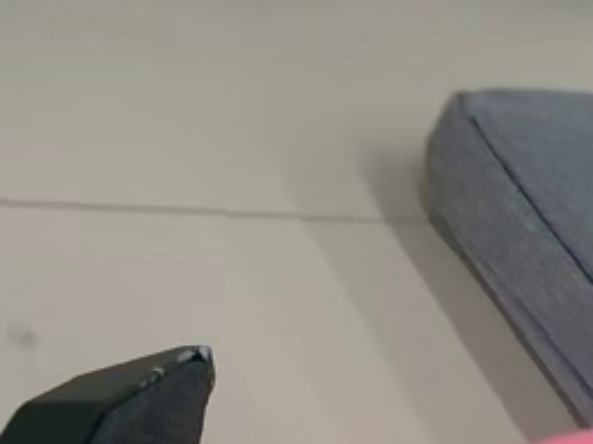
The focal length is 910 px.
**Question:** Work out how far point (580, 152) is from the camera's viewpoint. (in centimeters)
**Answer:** 26.2 cm

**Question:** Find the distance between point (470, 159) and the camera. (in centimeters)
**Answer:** 25.8 cm

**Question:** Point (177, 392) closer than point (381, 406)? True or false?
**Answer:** true

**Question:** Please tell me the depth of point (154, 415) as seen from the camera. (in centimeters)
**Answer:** 8.6 cm

